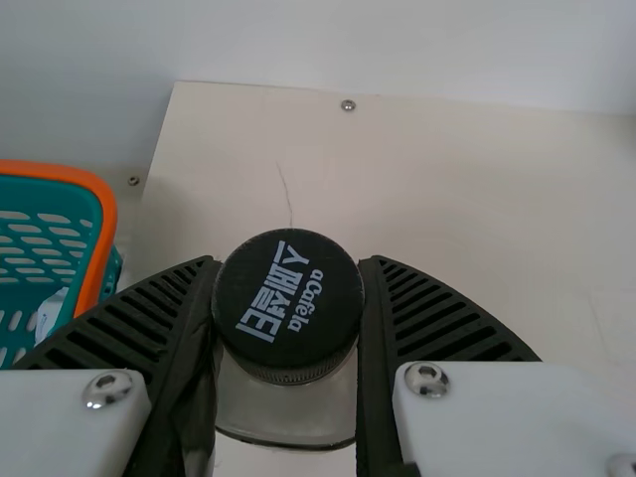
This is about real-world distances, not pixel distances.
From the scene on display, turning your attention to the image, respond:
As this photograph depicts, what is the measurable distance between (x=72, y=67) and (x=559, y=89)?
0.47 m

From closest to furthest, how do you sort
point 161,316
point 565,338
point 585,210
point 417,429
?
point 417,429 → point 161,316 → point 565,338 → point 585,210

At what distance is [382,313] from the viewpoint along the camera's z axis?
0.10 meters

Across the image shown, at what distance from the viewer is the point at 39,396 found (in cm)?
6.3

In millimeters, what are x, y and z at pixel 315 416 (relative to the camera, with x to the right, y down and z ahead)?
(-1, 48, 99)

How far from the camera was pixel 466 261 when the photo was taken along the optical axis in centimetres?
31.0

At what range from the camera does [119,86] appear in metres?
0.39

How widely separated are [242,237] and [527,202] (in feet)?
0.82

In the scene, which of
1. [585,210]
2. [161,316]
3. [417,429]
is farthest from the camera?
[585,210]

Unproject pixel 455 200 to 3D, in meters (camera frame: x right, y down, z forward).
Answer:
(0.120, -0.028, 0.338)

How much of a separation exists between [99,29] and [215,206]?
188mm

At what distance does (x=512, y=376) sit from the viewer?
0.07m

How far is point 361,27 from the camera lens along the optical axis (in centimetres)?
32.7

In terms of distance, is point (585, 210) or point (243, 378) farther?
point (585, 210)

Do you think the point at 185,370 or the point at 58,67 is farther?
the point at 58,67

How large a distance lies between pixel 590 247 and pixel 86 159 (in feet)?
1.82

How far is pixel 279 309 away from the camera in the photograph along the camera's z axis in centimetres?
9.6

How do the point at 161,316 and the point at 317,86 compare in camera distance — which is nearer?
the point at 161,316

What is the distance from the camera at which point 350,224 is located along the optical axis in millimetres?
318

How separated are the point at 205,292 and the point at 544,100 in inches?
16.31

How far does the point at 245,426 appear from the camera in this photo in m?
0.10

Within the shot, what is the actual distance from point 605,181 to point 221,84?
0.38 m

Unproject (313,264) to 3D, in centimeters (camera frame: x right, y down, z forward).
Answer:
(-0.1, 0.9, 10.4)
